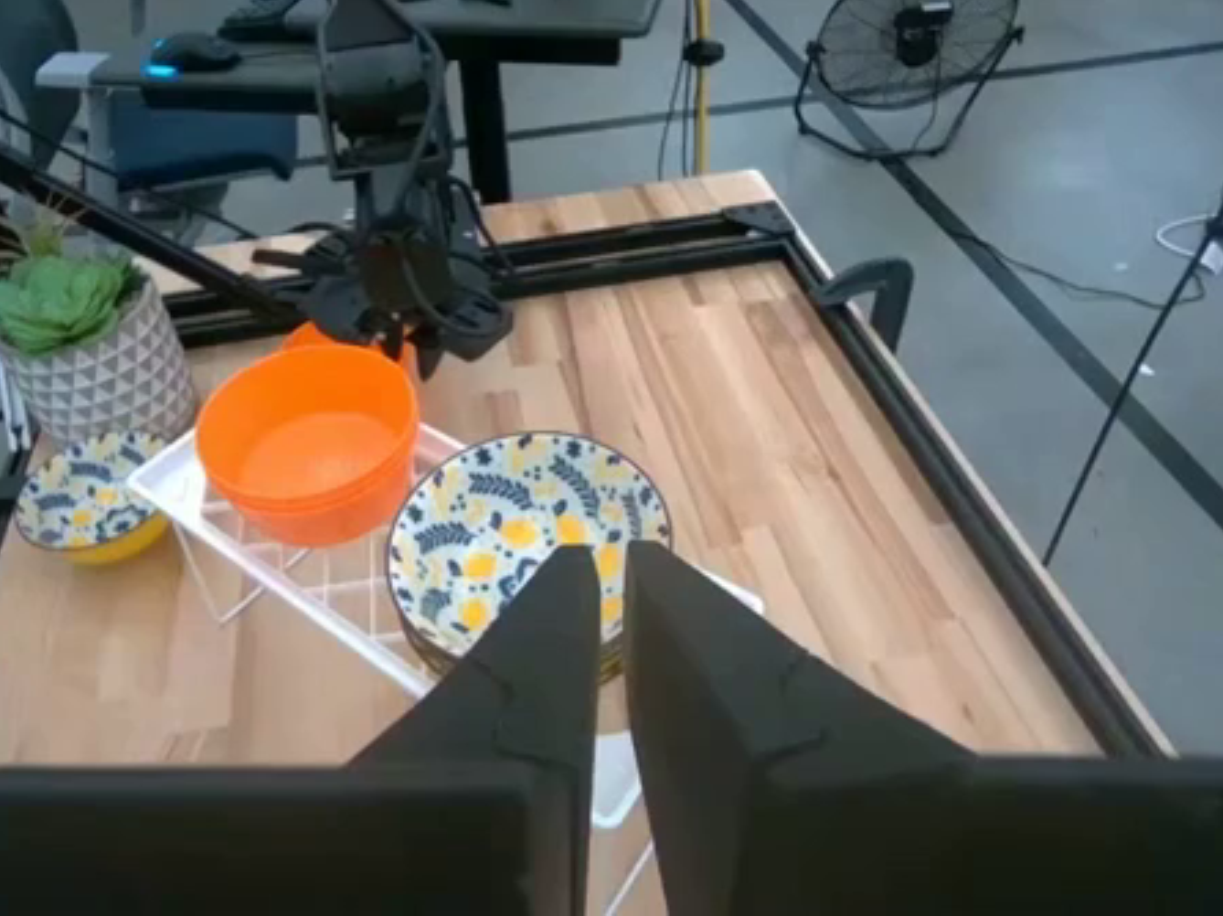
How wide should I open the fingers to get around the potted green plant?
A: 18.7 centimetres
B: 12.6 centimetres
-> B
For the log: distance between the plain orange mini bowl @ [305, 434] and the potted green plant @ [80, 327]?
A: 56.7 centimetres
B: 26.9 centimetres
C: 12.8 centimetres
-> B
Depth estimate for the potted green plant, please.
A: 35.2 centimetres
B: 67.4 centimetres
C: 128.9 centimetres
D: 246.5 centimetres
-> B
